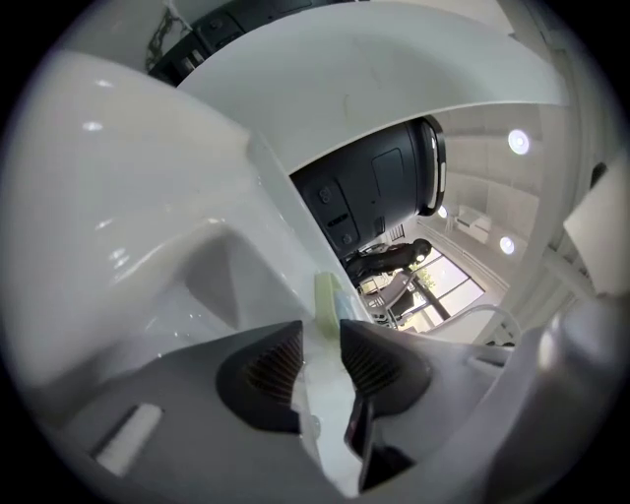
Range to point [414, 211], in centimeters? 61.3 centimeters
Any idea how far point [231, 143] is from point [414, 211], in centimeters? 75.1 centimeters
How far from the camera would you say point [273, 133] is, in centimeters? 14.5 centimeters
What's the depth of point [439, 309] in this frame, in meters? 3.683 meters
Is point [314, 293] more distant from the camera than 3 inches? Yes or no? yes
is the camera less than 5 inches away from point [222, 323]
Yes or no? yes
